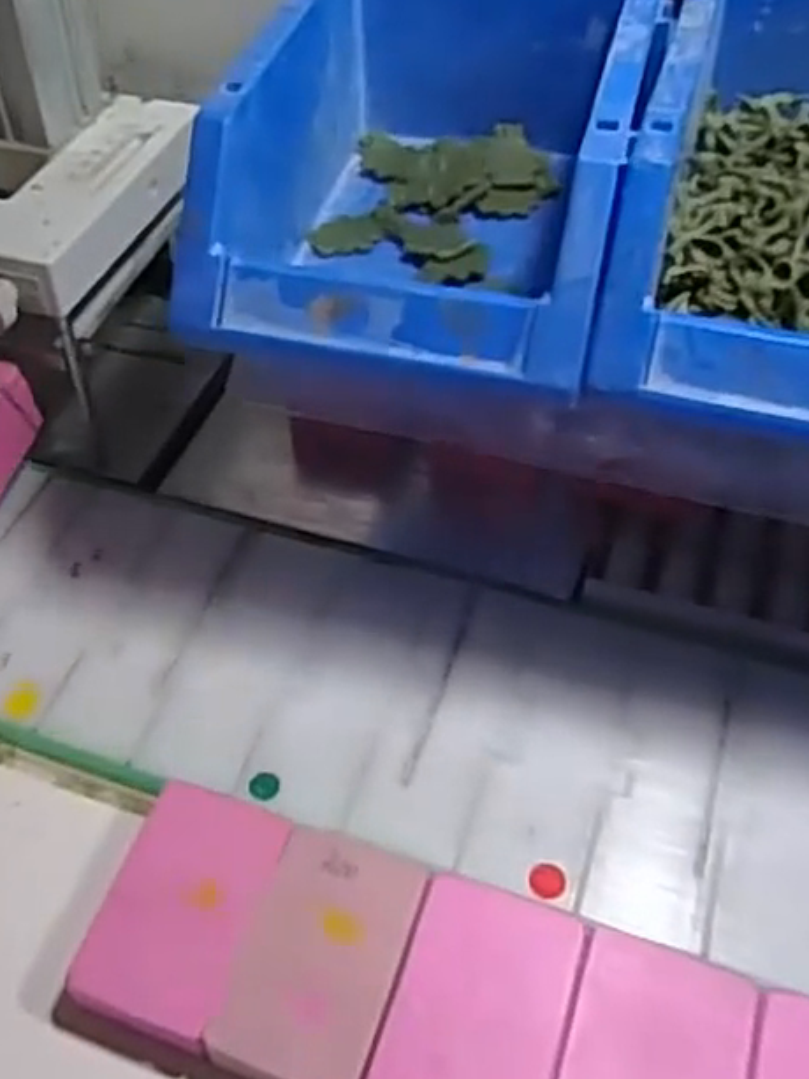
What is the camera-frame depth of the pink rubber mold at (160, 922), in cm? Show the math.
Opposite edges: (227, 795), (126, 1043)
Physical size parallel to the image plane: about 8.1 cm
Size in pixels = sqrt((227 - 126)^2 + (1043 - 795)^2) = 268 px
Focal length: about 1130 px
Distance from the camera = focal length * physical size / size in pixels = 1130 * 8.1 / 268 = 34.2 cm
